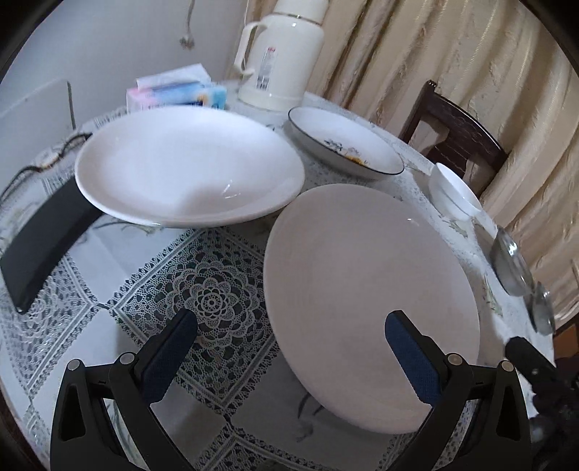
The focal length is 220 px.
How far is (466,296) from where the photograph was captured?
16.2 centimetres

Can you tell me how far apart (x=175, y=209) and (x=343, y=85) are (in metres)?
0.733

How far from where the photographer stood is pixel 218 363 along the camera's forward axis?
0.105 metres

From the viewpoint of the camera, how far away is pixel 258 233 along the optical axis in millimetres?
169

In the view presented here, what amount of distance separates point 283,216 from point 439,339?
6.46 inches

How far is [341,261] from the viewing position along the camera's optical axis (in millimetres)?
169

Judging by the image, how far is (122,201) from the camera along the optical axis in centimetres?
13.0

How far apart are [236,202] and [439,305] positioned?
20.5 centimetres

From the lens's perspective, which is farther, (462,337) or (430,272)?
(430,272)

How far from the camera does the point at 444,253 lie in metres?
0.191

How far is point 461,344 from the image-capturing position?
135 millimetres

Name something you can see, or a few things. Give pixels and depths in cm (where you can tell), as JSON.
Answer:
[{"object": "flat black case", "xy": [43, 236]}, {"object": "white deep plate", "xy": [185, 170], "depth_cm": 18.7}, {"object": "lace-and-flower cloth", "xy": [210, 301]}, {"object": "tissue pack", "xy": [177, 91], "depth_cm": 20.5}, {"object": "cream thermos", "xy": [282, 54], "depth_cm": 25.8}, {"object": "pale pink plate", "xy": [366, 290], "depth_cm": 16.3}]

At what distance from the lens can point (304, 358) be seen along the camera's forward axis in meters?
0.098

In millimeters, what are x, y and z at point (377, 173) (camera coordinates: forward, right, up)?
(228, 98, 81)

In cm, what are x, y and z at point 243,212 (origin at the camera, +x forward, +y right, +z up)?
(13.9, -3.0, 2.1)

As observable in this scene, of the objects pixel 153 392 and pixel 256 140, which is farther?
pixel 256 140

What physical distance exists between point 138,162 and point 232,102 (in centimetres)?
23.3

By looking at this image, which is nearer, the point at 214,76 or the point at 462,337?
the point at 462,337
